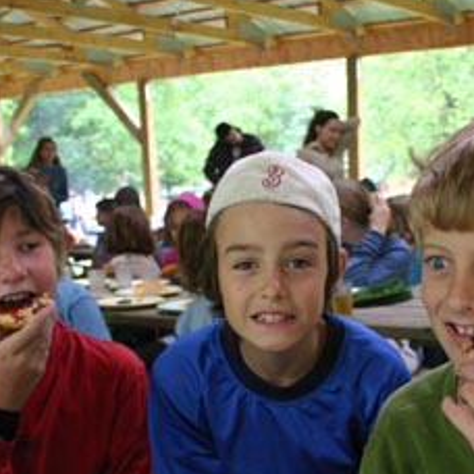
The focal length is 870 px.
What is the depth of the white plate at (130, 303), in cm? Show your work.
Endpoints: (96, 302), (162, 302)
Real span ~ 33.7 cm
Span in pixels = 162 - 96 = 66 px
Distance = focal length * real span / span in pixels = 870 * 33.7 / 66 = 444.2 cm
